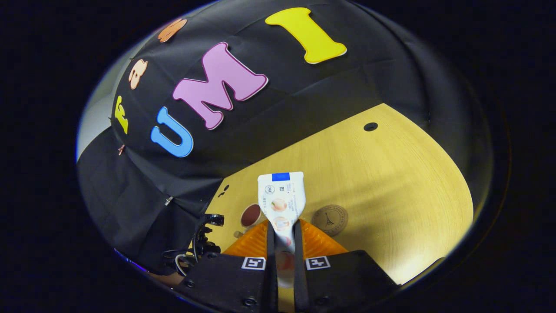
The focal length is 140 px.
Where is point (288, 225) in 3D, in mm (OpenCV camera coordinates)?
(9, 68, 115)

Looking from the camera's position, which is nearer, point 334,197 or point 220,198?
point 334,197

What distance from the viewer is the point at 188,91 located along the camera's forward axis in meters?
0.441

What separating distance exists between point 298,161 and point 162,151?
931 mm

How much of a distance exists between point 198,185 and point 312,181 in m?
0.961

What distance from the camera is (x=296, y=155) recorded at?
582 millimetres

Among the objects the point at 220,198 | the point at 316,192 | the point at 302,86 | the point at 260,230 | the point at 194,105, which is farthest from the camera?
the point at 220,198

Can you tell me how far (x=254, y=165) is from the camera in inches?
31.92

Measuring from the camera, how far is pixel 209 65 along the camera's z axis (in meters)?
0.358

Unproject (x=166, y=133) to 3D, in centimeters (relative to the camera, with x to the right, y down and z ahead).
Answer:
(-67.3, -18.2, 61.5)

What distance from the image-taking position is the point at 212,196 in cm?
103.3

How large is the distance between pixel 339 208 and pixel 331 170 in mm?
140

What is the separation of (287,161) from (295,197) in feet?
1.522

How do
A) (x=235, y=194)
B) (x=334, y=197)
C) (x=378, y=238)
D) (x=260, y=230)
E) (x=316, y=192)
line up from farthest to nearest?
1. (x=235, y=194)
2. (x=316, y=192)
3. (x=334, y=197)
4. (x=378, y=238)
5. (x=260, y=230)

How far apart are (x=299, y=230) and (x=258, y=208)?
22.4cm

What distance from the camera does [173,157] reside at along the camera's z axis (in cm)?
77.6

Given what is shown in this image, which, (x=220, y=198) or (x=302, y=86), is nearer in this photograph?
(x=302, y=86)

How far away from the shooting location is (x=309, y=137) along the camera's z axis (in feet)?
2.040

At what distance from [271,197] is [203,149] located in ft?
2.396

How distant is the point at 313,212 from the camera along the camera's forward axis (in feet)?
1.019

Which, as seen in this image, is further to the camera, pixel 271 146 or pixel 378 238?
pixel 271 146

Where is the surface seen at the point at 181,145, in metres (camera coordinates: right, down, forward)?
(-0.592, -0.099, 0.692)

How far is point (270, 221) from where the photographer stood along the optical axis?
11.7 centimetres
